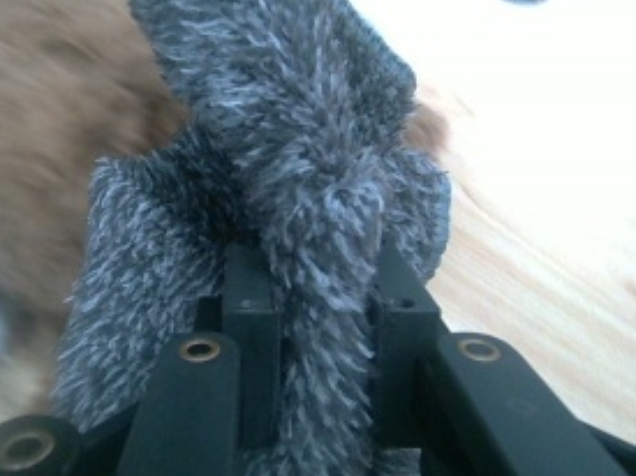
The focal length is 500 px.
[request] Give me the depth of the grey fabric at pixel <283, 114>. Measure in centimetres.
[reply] 9.2 cm, roughly.
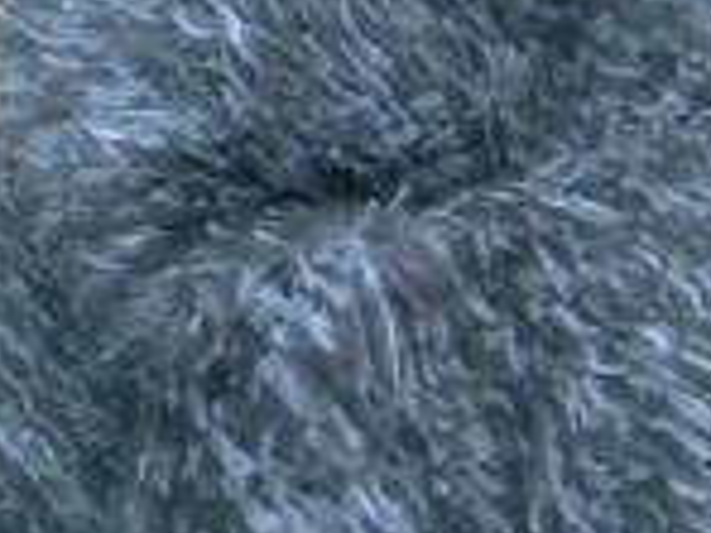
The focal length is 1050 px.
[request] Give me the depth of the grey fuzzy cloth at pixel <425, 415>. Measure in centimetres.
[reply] 8.4 cm, roughly.
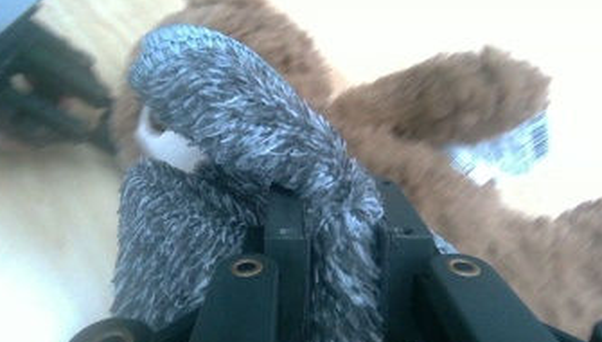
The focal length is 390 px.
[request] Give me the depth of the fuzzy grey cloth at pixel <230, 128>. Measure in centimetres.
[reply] 9.2 cm, roughly.
